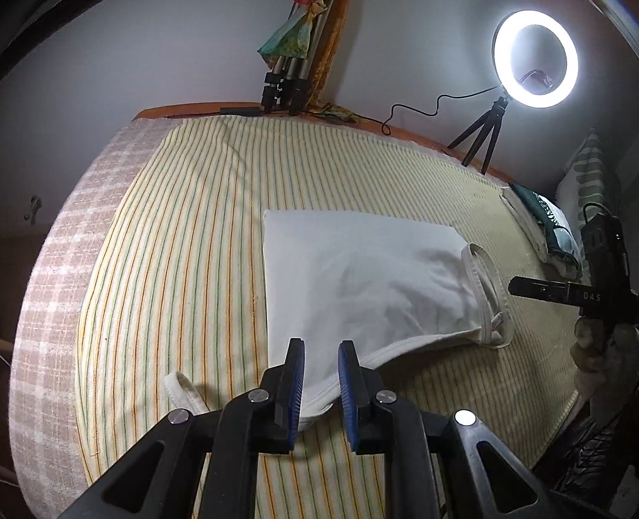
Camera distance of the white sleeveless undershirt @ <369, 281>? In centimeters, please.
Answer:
18.9cm
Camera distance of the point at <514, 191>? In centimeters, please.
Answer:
42.8cm
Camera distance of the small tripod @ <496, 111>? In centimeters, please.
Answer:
41.6cm
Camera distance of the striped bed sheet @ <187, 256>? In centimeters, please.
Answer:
19.9cm
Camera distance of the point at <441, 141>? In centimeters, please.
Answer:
54.5cm
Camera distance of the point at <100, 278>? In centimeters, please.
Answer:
16.6cm
